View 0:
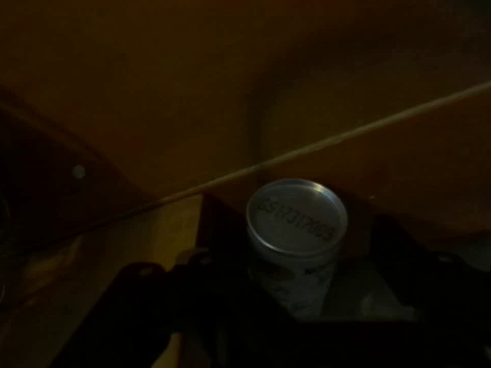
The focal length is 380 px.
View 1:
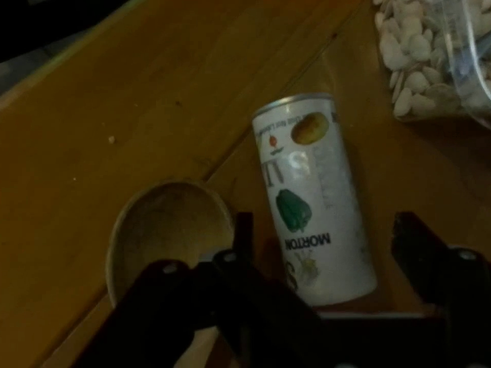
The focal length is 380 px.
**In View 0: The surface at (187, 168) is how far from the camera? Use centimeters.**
16.9 centimetres

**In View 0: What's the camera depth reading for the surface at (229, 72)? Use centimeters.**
13.4 centimetres

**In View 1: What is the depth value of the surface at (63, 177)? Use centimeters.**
15.4 centimetres

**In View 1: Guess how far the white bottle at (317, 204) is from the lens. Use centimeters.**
15.5 centimetres

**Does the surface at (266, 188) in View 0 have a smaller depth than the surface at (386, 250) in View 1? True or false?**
true

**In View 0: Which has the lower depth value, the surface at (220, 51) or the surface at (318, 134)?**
the surface at (220, 51)

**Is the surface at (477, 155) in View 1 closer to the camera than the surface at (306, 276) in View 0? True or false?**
false

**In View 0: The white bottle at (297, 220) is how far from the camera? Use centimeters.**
15.1 centimetres

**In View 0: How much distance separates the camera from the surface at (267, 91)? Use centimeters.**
13.8 centimetres

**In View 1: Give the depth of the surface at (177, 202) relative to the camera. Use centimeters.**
16.4 centimetres

